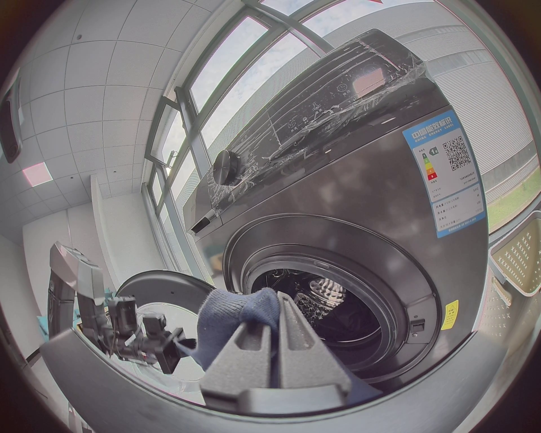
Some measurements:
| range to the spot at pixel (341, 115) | 4.6 in |
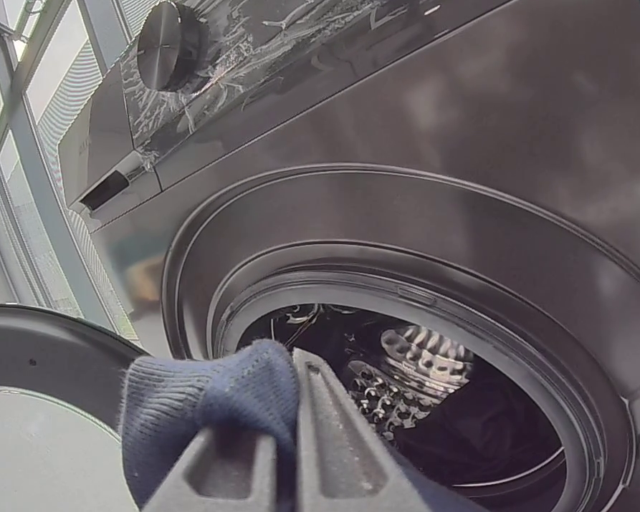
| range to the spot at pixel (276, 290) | 10.3 in |
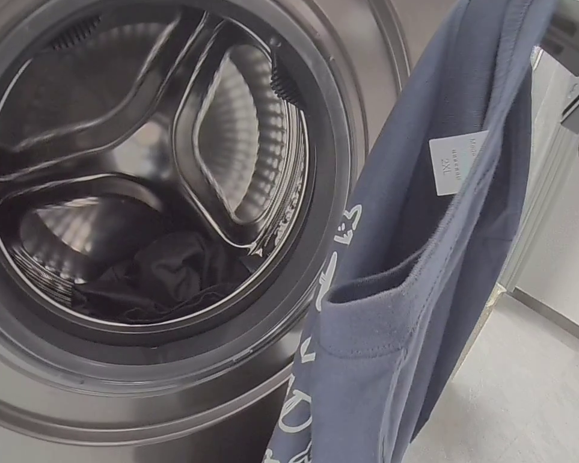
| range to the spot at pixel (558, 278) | 63.5 in |
